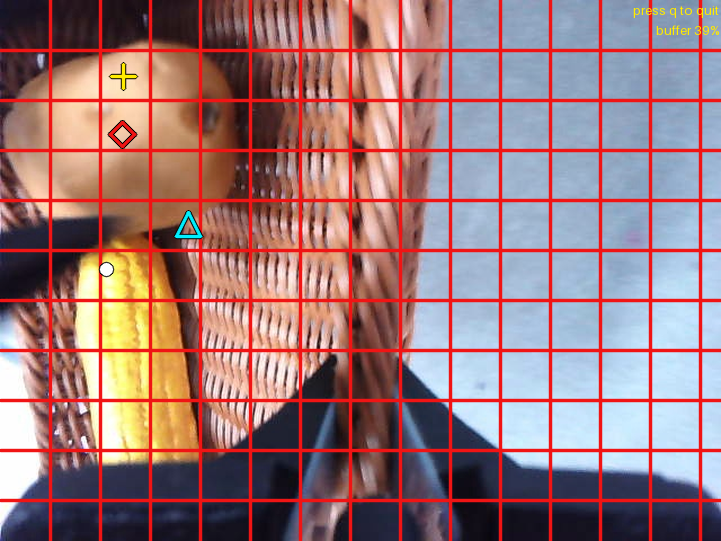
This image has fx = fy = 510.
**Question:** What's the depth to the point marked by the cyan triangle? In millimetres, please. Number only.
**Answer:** 217

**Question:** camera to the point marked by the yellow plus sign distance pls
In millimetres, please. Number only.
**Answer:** 157

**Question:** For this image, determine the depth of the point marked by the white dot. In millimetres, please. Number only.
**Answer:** 201

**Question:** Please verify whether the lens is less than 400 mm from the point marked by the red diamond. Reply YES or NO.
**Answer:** YES

